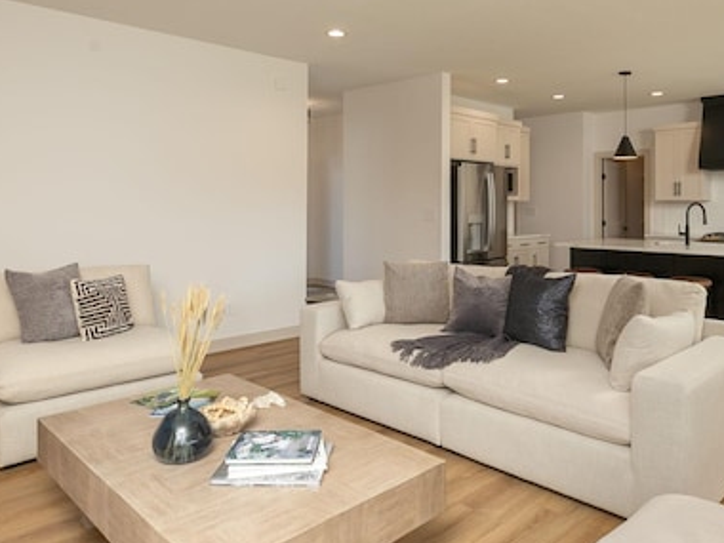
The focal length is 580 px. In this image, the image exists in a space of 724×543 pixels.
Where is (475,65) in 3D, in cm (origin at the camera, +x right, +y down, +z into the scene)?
(111, -200, 543)

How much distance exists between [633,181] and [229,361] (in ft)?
24.2

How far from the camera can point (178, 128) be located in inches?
193

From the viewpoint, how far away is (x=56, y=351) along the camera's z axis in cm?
330

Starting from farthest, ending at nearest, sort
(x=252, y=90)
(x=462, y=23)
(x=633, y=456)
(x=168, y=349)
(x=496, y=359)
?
(x=252, y=90), (x=462, y=23), (x=168, y=349), (x=496, y=359), (x=633, y=456)

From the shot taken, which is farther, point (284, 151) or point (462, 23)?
point (284, 151)

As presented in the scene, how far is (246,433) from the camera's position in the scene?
2290 millimetres

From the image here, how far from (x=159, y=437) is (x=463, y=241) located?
14.5ft

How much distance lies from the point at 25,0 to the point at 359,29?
229 centimetres

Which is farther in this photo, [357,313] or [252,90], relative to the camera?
[252,90]

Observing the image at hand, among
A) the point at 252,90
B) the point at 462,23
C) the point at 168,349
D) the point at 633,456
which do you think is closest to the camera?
the point at 633,456

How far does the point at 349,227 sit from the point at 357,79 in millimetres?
1733

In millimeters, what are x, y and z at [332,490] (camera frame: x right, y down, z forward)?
(-84, 687, 1910)

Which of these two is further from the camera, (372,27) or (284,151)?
(284,151)

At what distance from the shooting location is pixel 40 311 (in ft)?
11.7

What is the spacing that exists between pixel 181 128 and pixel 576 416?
3898 millimetres

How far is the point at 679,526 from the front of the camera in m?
1.46

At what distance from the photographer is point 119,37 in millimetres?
4524

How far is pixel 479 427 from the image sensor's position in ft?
9.25

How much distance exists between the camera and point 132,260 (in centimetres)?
477

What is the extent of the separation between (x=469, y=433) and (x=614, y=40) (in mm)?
3518

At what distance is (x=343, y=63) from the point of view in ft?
18.0

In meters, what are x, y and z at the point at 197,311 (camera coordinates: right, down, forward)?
(-0.56, 0.13, 2.10)
